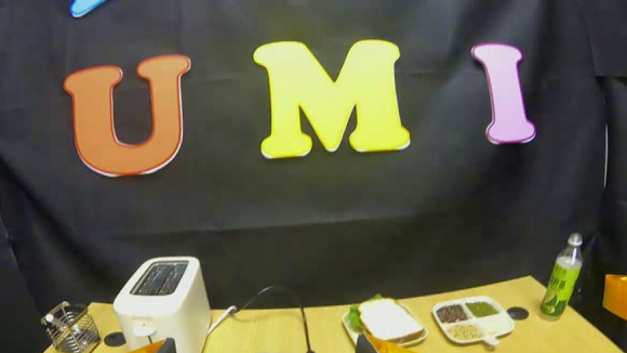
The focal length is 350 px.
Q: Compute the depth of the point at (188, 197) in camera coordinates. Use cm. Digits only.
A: 71.4
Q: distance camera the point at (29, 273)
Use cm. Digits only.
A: 62.6
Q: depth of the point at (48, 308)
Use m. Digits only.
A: 0.656
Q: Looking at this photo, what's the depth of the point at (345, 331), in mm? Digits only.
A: 600
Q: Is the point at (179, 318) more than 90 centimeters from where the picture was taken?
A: No
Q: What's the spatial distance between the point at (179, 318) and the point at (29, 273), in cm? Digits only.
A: 54.7
